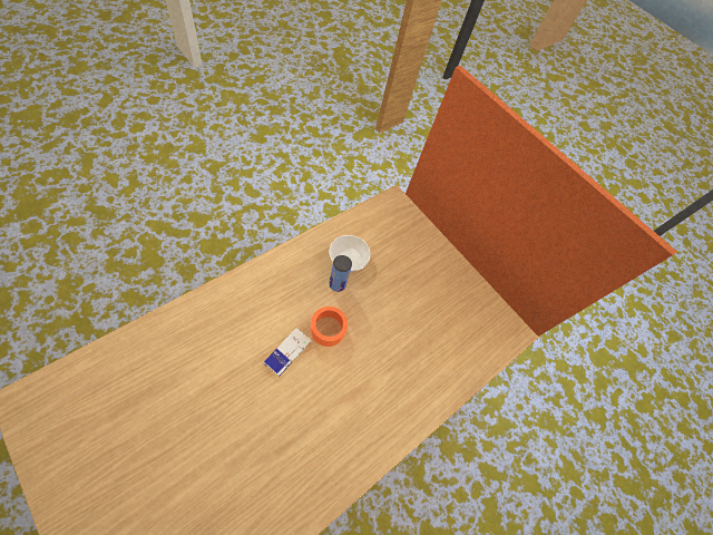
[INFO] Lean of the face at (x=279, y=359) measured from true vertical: 90°
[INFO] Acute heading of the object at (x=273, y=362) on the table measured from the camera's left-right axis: 52°
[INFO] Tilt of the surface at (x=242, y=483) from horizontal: 0°
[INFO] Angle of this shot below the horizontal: 60°
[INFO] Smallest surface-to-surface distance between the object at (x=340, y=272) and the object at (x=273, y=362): 16.1 cm
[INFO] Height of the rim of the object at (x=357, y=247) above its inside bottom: 3.8 cm
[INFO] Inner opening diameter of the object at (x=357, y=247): 12.2 cm
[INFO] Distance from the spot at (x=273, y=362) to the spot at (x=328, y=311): 20.0 cm
